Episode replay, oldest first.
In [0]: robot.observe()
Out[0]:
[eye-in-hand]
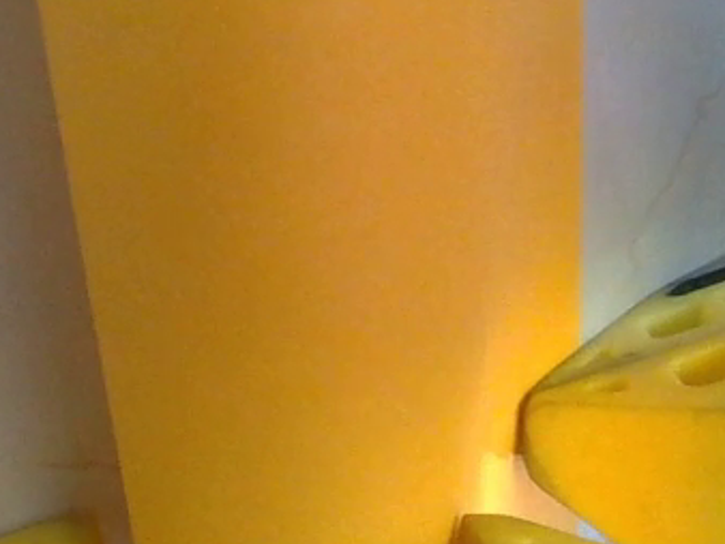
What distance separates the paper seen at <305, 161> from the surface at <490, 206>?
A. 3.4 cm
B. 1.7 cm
A.
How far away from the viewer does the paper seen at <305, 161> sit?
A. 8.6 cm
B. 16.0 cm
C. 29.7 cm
A.
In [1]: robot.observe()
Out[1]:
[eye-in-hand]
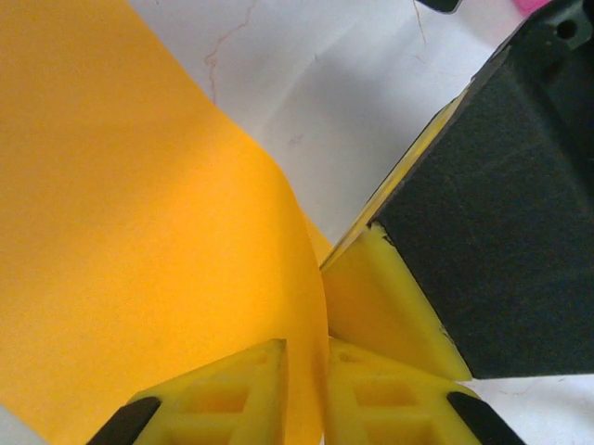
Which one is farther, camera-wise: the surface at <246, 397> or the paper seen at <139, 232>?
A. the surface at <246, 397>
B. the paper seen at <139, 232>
B.
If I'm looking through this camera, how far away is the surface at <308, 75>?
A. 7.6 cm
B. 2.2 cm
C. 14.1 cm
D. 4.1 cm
C.
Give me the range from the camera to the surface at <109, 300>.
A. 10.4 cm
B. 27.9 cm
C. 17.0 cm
A.
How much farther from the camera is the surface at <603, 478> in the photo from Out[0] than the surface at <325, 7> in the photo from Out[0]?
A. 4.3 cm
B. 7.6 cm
A.
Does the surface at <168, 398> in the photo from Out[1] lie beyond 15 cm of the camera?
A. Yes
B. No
B.
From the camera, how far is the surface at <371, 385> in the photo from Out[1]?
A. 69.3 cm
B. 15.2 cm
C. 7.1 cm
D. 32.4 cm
C.
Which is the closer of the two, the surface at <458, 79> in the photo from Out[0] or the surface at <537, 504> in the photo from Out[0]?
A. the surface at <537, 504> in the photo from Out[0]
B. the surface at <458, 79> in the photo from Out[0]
B.
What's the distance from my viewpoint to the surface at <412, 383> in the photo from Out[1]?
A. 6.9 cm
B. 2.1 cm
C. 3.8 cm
A.
